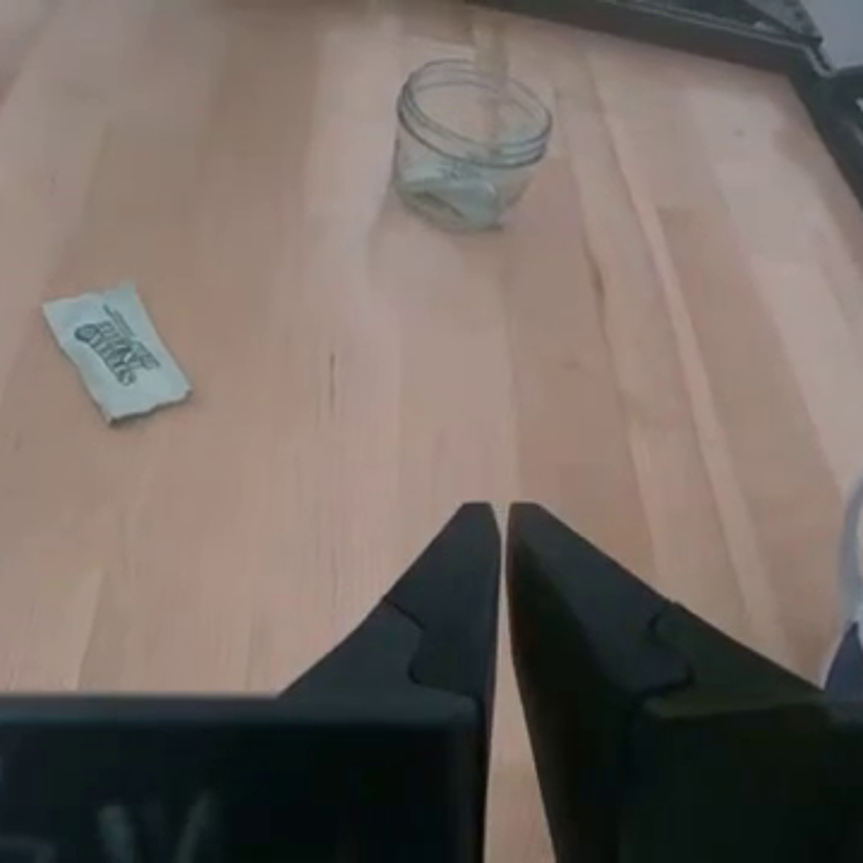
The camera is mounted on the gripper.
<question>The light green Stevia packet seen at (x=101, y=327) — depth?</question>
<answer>29.3 centimeters</answer>
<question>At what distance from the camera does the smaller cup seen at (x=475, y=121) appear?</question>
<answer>35.7 centimeters</answer>
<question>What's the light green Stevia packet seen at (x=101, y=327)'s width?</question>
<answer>3.2 centimeters</answer>
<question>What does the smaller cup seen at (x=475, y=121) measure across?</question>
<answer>6.7 centimeters</answer>
